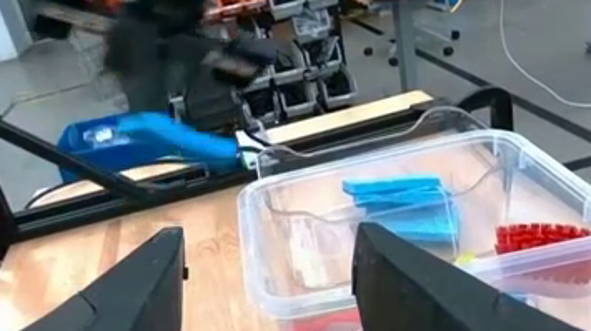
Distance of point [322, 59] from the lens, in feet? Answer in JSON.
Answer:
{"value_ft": 7.9}
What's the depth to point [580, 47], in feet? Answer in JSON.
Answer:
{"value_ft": 11.0}
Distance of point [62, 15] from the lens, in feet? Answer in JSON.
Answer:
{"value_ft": 1.2}
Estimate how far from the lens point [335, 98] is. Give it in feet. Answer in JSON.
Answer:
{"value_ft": 8.2}
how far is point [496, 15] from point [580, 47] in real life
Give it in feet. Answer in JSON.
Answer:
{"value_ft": 3.1}
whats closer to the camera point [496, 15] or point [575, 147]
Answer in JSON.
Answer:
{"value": "point [575, 147]"}
